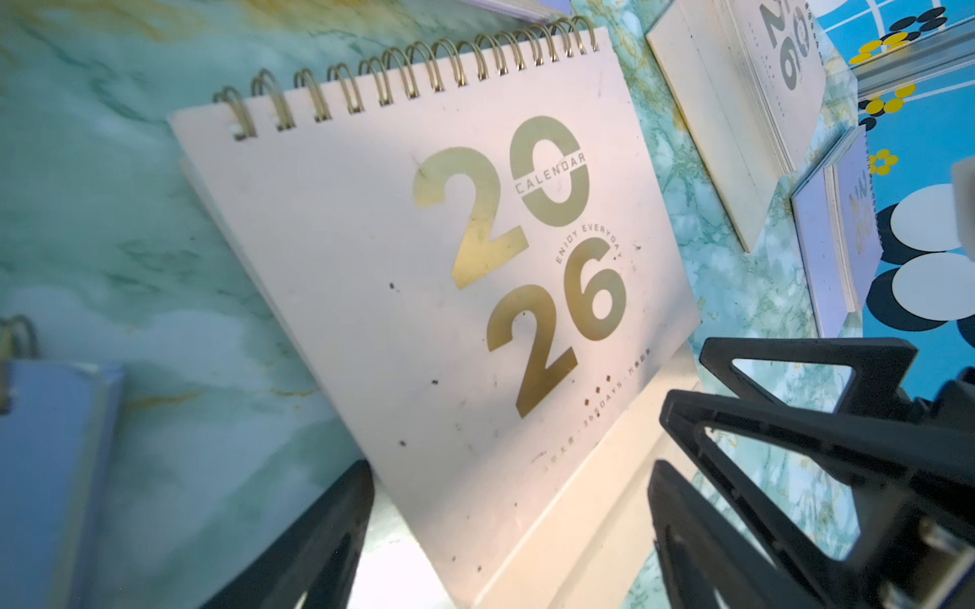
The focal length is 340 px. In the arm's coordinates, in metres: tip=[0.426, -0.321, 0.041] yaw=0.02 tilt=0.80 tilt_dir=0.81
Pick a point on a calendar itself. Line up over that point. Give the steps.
Calendar itself: at (434, 201)
Going straight down, the gripper lands at: (480, 462)
Error right in the image ≈ -0.016 m
Error up in the image ≈ 0.074 m
Image right, in the arm's axes = (cos(yaw), sin(yaw)) = (cos(0.02), sin(0.02)) = (1.000, 0.020)
Image up, in the arm's axes = (-sin(yaw), cos(yaw)) = (-0.020, 1.000)
Move = error right × image right + error up × image up = -0.016 × (1.000, 0.020) + 0.074 × (-0.020, 1.000) = (-0.017, 0.074) m
New position = tip + move = (0.426, -0.321) + (-0.017, 0.074) = (0.409, -0.247) m
Distance to move = √((-0.017)² + 0.074²) = 0.076 m
Lined up to begin with (within 0.02 m)? 0.076 ≥ 0.02, so no
